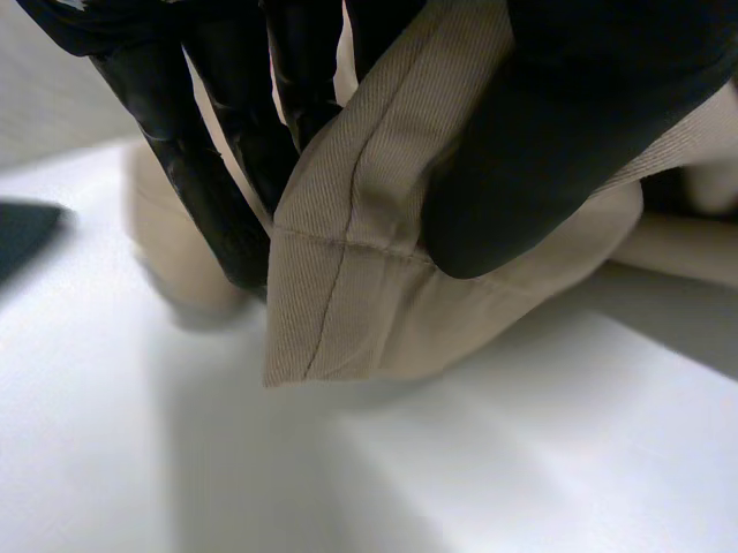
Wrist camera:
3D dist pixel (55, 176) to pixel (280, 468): 46 cm.
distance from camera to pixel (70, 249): 29 cm.
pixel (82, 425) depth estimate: 16 cm.
